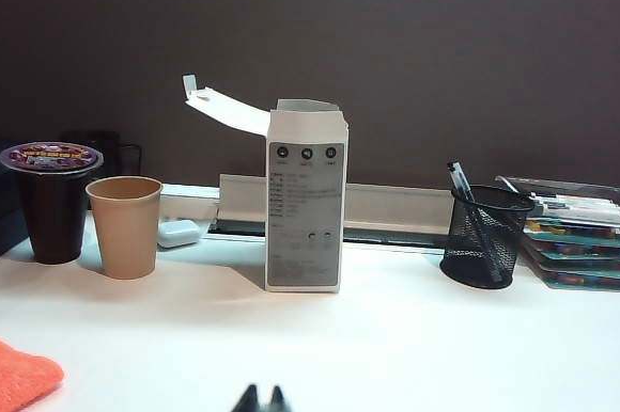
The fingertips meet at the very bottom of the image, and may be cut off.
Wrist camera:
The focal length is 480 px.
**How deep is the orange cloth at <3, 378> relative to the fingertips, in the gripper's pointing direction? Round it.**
17 cm

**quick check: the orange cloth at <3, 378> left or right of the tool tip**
left

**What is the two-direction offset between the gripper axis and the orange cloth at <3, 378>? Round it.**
left by 21 cm; down by 19 cm

